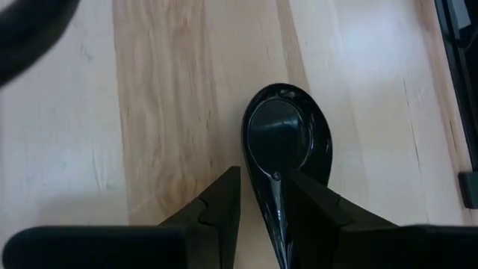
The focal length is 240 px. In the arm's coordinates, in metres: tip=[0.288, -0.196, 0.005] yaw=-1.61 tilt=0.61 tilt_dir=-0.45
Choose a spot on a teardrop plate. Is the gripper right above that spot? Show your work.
Teardrop plate: pixel (283, 146)
Going straight down, the gripper lands at: (258, 179)
Error right in the picture ≈ 0.013 m
Error up in the picture ≈ 0.017 m
Picture right, in the arm's axes = (cos(yaw), sin(yaw)) = (cos(-1.61), sin(-1.61)) = (-0.039, -0.999)
Picture up, in the arm's axes = (-sin(yaw), cos(yaw)) = (0.999, -0.039)
Move = error right · picture right + error up · picture up = 0.013 · (-0.039, -0.999) + 0.017 · (0.999, -0.039) = (0.016, -0.014) m
New position = tip + move = (0.288, -0.196) + (0.016, -0.014) = (0.304, -0.210) m
Distance to move = √(0.016² + (-0.014)²) = 0.021 m
Lined up (within 0.02 m)? 0.021 ≥ 0.02, so no
